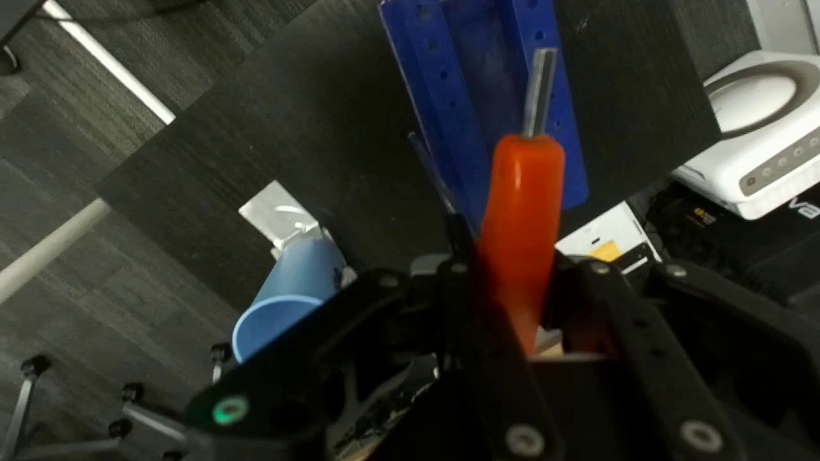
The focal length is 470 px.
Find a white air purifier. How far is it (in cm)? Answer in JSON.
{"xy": [758, 167], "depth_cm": 99.0}
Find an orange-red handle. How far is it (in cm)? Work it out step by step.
Location: (519, 226)
Edge pixels: (481, 234), (553, 247)
Size in pixels = √((553 − 481)² + (247 − 234)²) = 73 px
Actual size ≈ 2.2 cm
Distance = focal length × actual size / size in pixels = 470 × 2.2 / 73 = 14.2 cm
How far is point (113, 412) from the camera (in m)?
1.792
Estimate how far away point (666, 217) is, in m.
1.357
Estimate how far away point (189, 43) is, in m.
1.225
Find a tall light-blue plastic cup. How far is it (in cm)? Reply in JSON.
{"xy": [300, 285], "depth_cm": 34.9}
